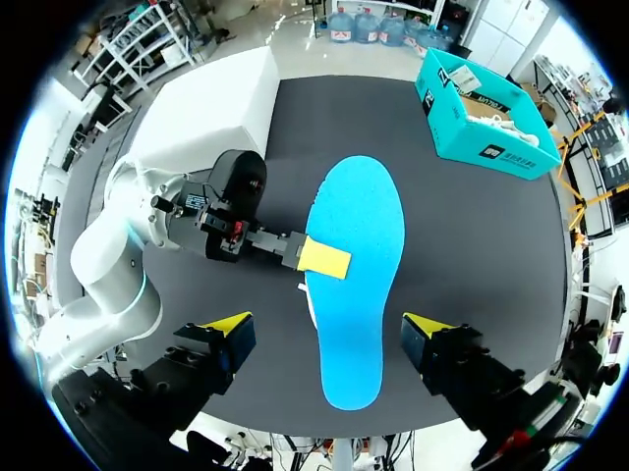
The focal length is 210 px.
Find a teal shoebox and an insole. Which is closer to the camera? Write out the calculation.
Teal shoebox: pixel (482, 109), depth ≈ 43.4 cm
Insole: pixel (363, 255), depth ≈ 15.8 cm
Comparison: 15.8 < 43.4
Closer: insole
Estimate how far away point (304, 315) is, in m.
0.382
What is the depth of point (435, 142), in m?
0.415
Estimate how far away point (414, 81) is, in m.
0.455
